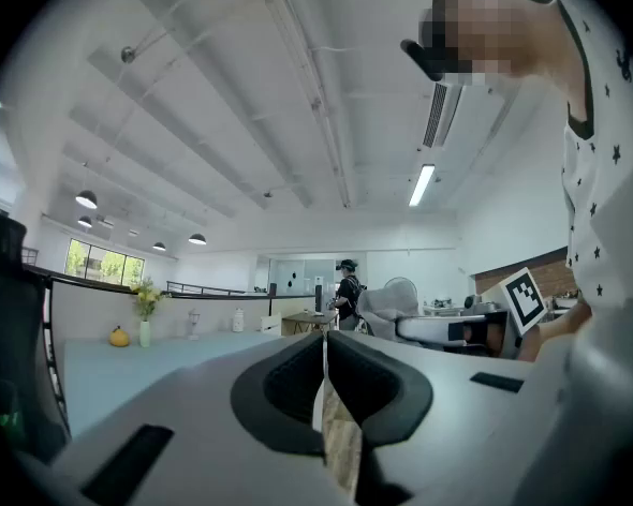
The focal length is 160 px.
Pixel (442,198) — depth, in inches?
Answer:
about 128.0 inches
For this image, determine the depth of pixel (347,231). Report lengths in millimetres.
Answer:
about 4316 millimetres
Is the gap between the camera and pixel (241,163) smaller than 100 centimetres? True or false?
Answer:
false
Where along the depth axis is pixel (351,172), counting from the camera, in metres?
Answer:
about 3.027 metres
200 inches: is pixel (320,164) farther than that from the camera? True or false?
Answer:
false
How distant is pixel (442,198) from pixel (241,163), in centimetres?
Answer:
about 481.5 centimetres
